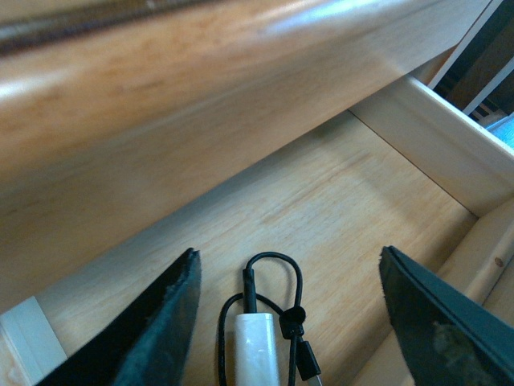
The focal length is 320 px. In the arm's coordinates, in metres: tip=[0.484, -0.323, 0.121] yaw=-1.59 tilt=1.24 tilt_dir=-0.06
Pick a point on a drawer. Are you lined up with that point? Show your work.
Drawer: at (400, 172)
Spot straight below the gripper: (244, 361)
Error right in the picture ≈ 0.152 m
Error up in the picture ≈ 0.179 m
Picture right, in the arm's axes = (cos(yaw), sin(yaw)) = (cos(-1.59), sin(-1.59)) = (-0.019, -1.000)
Picture up, in the arm's axes = (-sin(yaw), cos(yaw)) = (1.000, -0.019)
Move = error right × picture right + error up × picture up = 0.152 × (-0.019, -1.000) + 0.179 × (1.000, -0.019) = (0.176, -0.155) m
New position = tip + move = (0.484, -0.323) + (0.176, -0.155) = (0.660, -0.478) m
Distance to move = √(0.176² + (-0.155)²) = 0.235 m
Lined up (within 0.02 m)? 0.235 ≥ 0.02, so no
